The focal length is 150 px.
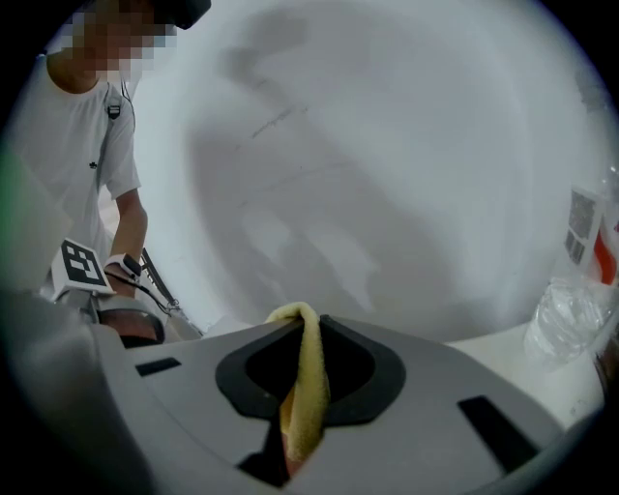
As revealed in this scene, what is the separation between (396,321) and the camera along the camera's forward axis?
0.251 metres

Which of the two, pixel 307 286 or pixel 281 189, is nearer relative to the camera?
pixel 281 189

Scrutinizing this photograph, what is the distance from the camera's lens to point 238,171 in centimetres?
25.6

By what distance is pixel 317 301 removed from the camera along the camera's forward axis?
1.003ft

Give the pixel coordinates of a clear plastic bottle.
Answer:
[571,310]

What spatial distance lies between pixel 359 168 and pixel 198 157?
1.275 feet

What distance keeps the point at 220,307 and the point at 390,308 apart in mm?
522

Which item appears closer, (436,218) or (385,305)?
(436,218)

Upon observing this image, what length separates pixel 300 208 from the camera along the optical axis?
9.41 inches

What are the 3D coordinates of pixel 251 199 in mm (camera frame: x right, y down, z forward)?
(-119, -91, 270)

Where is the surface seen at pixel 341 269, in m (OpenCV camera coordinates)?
(0.054, 0.042, 0.258)

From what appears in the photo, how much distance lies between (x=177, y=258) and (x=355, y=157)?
0.746m

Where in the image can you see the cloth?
(302,388)

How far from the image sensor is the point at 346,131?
0.539 feet

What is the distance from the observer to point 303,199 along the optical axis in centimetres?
23.0

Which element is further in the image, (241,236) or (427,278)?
(241,236)

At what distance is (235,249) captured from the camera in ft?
1.111

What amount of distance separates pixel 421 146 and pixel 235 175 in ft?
1.047

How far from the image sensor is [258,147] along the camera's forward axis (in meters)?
0.219
